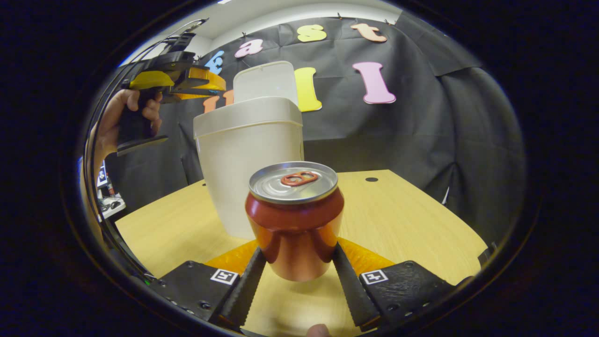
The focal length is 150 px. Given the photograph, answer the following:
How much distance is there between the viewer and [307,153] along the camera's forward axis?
29.22 inches

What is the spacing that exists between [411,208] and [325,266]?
339mm

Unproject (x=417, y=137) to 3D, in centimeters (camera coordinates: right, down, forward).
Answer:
(56.8, -20.9, 55.2)

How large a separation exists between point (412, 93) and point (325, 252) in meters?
0.841

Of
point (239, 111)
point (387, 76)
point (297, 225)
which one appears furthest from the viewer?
point (387, 76)

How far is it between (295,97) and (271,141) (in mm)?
206

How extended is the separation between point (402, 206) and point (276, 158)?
35.3 centimetres

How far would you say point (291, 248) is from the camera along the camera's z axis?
0.273ft

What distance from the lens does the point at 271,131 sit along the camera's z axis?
0.216 meters

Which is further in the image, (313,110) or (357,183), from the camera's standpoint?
(313,110)

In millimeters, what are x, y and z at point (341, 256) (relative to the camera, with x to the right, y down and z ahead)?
(32, 73, 101)

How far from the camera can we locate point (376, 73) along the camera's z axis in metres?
0.504

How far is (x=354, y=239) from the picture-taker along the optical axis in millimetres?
258

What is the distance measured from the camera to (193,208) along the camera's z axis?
43.8cm

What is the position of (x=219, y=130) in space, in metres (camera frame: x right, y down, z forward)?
(-0.136, -0.085, 0.213)

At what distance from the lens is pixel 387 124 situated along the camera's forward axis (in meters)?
0.586

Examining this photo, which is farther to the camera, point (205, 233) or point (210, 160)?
point (205, 233)

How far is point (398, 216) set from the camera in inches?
11.83

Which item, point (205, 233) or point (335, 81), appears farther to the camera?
point (335, 81)

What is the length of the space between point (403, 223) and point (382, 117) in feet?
1.824

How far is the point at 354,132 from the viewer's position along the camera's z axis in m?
0.650

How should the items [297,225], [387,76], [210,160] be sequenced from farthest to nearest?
[387,76]
[210,160]
[297,225]

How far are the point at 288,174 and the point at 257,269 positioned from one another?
8.8 cm
